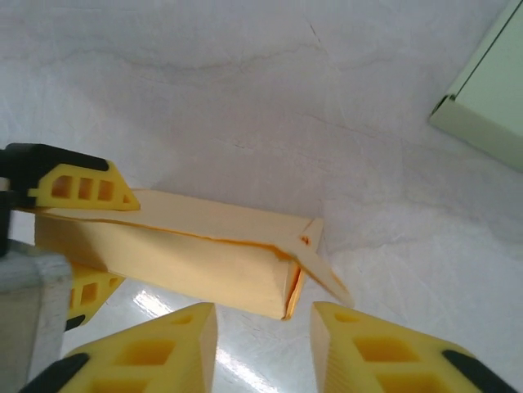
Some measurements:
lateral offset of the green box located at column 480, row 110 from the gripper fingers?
right by 13.3 cm
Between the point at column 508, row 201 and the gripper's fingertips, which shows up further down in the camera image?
the gripper's fingertips
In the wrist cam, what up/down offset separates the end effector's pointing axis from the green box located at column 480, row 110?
up by 3.5 cm
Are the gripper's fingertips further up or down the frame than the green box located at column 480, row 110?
down
